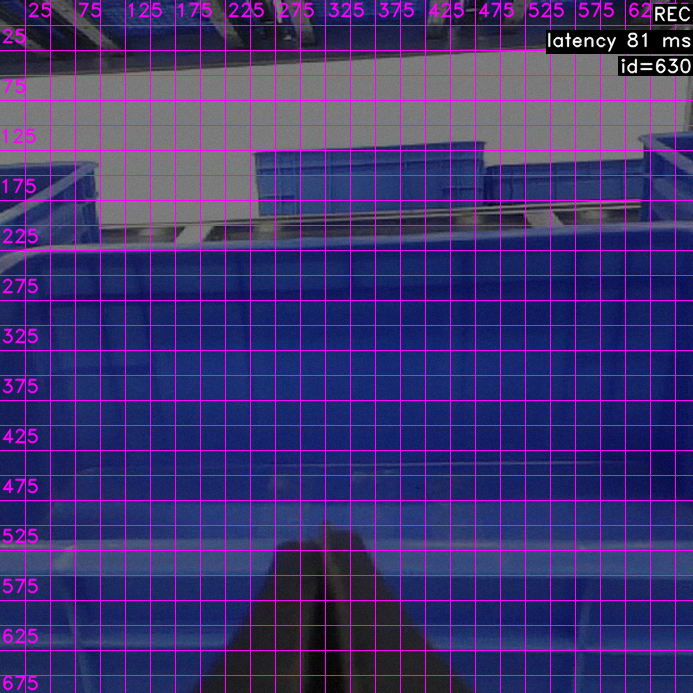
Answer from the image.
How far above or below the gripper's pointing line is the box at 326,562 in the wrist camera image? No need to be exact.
Jog 12 mm up.
